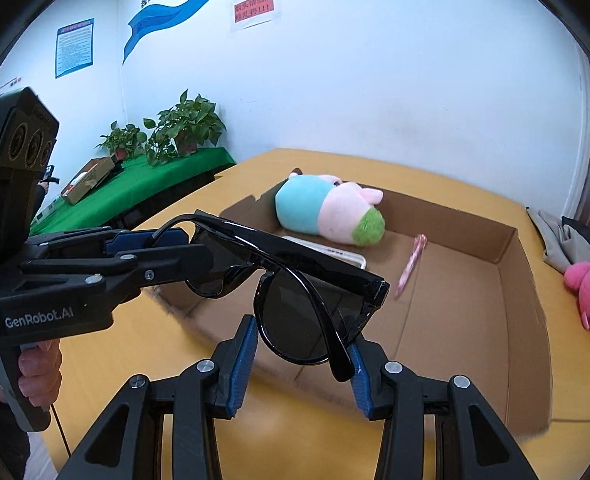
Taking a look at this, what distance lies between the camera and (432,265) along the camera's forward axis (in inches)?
13.55

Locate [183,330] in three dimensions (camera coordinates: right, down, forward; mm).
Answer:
(-150, 118, 276)

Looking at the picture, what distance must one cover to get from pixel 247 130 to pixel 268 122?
0.485ft

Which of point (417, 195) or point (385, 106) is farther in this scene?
point (385, 106)

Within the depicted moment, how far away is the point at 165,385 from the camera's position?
0.06 m

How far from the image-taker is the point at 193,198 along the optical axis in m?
0.64

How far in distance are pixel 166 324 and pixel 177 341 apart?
0.04 m

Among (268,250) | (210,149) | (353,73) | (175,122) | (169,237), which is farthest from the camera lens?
(210,149)

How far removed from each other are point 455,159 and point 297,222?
0.70 m

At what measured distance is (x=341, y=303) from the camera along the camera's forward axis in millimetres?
98

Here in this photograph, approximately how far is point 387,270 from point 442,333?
0.13 meters

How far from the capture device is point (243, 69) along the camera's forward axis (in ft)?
2.98

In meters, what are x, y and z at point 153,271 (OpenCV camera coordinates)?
(-0.066, 0.013, 0.095)

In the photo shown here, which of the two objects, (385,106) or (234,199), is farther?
(385,106)

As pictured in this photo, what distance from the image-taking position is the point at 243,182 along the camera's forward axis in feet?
2.30

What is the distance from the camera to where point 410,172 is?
75.4 cm

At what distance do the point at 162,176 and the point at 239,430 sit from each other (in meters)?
1.08

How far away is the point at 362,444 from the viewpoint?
0.15 meters

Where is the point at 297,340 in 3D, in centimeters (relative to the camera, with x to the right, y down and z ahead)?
(0.1, 4.8, 10.6)

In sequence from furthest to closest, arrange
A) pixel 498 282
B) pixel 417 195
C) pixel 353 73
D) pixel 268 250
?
pixel 353 73, pixel 417 195, pixel 498 282, pixel 268 250

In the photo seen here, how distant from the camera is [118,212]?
79.5 centimetres

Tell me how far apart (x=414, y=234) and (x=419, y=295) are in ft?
0.49

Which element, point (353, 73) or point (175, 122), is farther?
point (175, 122)
